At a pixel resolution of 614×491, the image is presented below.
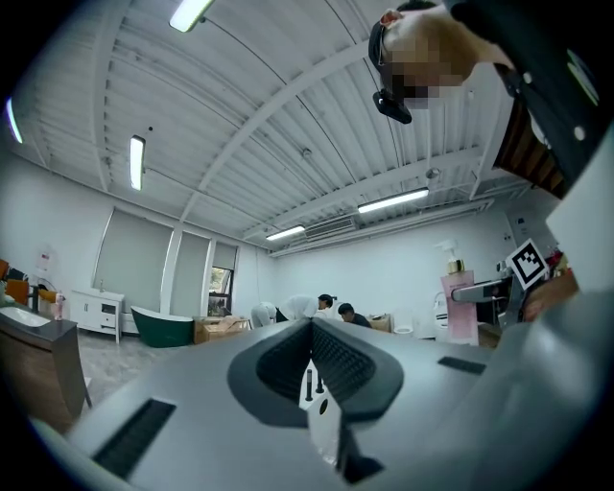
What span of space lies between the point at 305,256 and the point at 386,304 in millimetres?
2681

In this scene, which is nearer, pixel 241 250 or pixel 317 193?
pixel 317 193

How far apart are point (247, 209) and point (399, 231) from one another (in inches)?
140.05

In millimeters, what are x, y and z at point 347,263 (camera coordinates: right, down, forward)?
(1072, 449, 3737)

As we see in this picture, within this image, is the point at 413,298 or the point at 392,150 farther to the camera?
the point at 413,298

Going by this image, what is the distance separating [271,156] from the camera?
177.1 centimetres

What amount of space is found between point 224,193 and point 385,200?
111.41 inches

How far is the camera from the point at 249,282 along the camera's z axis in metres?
4.342

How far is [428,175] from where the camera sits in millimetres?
1496

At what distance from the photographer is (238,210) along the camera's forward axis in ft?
8.607

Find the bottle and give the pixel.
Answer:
[460, 306]

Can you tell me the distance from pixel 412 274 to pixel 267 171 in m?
3.507

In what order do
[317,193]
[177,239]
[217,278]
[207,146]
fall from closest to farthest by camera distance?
[207,146] < [317,193] < [177,239] < [217,278]

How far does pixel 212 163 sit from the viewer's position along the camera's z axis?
175.2cm

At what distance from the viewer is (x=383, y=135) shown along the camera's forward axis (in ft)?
4.647

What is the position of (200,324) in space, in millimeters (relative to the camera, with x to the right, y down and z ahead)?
(-2176, 1594, 2334)

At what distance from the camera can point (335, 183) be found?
90.73 inches

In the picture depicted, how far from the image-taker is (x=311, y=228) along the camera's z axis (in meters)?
3.580
